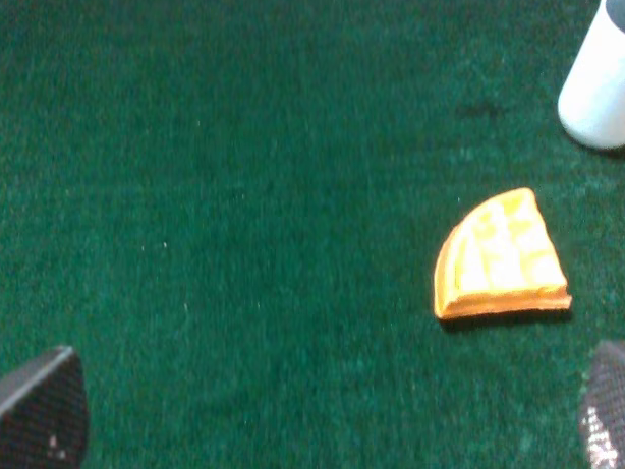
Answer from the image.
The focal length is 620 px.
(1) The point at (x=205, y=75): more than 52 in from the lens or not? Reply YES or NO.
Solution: NO.
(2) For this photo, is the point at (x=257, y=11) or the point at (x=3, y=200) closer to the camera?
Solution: The point at (x=3, y=200), I think.
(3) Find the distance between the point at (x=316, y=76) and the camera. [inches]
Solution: I'd say 20.9 in.
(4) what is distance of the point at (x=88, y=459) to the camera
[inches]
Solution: Close to 14.1 in.
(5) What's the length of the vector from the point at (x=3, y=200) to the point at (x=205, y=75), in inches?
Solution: My estimate is 7.5 in.
